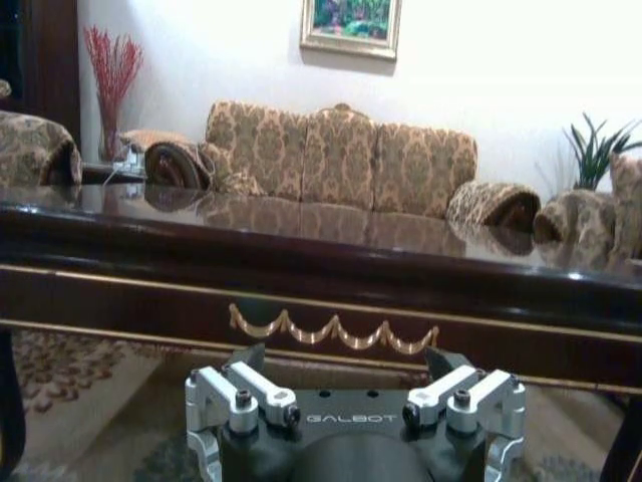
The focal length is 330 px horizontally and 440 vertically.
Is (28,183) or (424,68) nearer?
(28,183)

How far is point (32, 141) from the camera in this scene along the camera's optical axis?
4.384 feet

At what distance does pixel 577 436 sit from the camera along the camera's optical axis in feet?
3.803

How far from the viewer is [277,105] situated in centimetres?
270.4

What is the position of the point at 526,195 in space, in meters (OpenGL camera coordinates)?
(1.112, 0.214, -1.802)

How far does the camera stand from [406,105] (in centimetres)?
270.5

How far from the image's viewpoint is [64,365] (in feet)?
3.850

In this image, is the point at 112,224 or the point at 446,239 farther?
the point at 446,239

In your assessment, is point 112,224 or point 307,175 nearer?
point 112,224

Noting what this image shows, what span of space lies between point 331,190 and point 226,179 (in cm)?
76.3

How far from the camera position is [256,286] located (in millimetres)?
710

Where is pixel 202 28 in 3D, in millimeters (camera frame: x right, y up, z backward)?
(-990, 1322, -2635)

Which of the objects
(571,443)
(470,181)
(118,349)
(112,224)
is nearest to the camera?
(112,224)

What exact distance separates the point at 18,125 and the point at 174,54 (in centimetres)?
154.0

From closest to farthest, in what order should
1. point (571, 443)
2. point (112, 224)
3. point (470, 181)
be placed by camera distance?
point (112, 224)
point (571, 443)
point (470, 181)

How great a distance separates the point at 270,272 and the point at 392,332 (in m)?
0.287

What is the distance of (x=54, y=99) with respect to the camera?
2460mm

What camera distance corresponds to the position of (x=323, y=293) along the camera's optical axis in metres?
0.711

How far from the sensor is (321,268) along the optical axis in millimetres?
694

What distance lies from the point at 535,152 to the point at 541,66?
511mm

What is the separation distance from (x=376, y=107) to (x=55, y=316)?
244.0cm

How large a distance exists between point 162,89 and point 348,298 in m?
2.638

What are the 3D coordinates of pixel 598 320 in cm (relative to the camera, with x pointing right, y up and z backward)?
(60.9, -12.3, -72.5)
